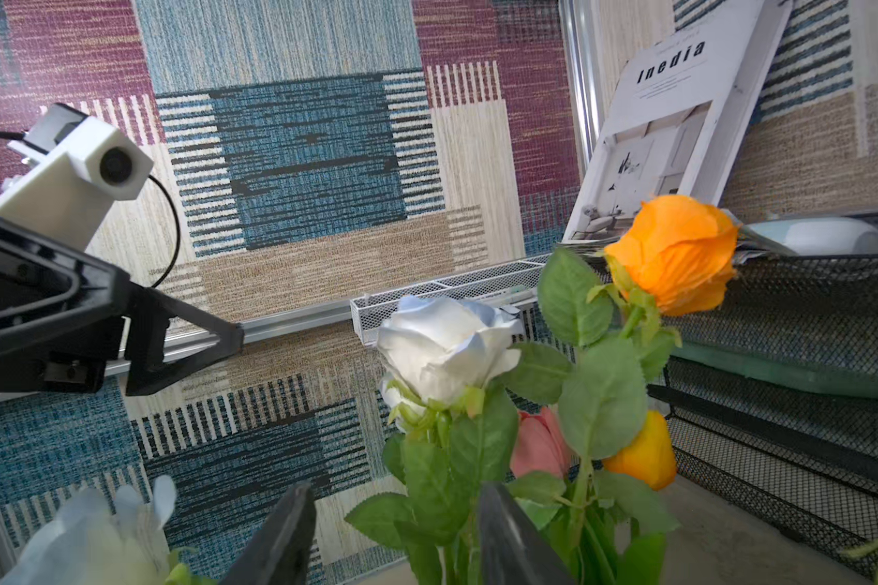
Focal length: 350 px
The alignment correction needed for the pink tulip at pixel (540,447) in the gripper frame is 8 cm to the right and 7 cm down.
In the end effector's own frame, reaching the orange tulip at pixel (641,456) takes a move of 13 cm to the right, 6 cm down and 7 cm forward.
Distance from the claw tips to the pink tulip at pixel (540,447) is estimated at 14 cm.
